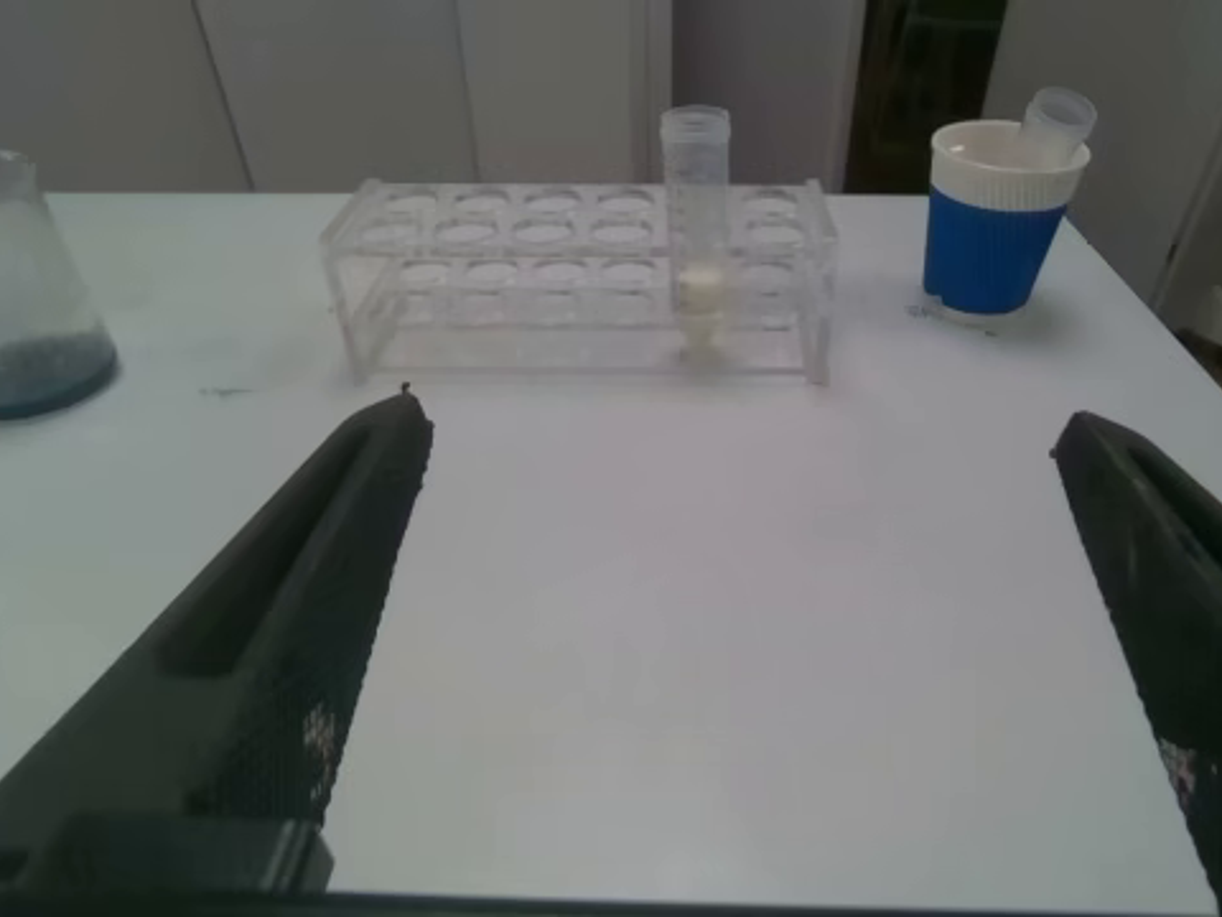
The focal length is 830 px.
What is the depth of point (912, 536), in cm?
33.1
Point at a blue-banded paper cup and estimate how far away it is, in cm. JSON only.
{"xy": [999, 202], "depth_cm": 40.7}
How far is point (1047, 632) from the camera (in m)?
0.294
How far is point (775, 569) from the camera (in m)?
0.317
